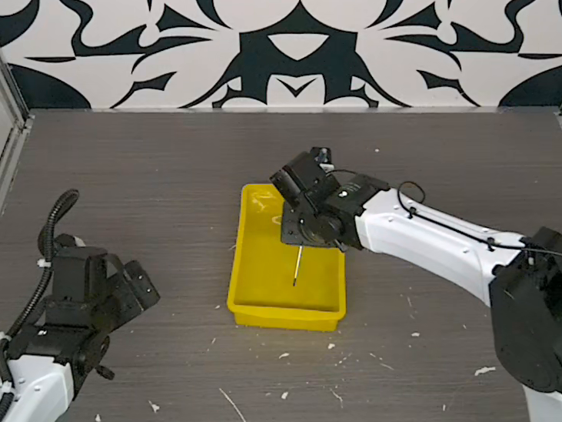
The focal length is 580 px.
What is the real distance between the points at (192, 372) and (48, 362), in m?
0.351
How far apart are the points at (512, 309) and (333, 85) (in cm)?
79.3
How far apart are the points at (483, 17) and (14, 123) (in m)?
1.000
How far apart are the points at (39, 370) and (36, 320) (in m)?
0.105
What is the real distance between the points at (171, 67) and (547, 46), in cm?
75.9
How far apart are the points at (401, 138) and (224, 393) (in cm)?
66.4
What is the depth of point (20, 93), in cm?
124.4
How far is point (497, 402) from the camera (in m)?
0.860
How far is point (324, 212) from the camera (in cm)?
70.5
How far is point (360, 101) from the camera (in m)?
1.269
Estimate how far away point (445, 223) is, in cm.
60.1
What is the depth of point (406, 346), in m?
0.910
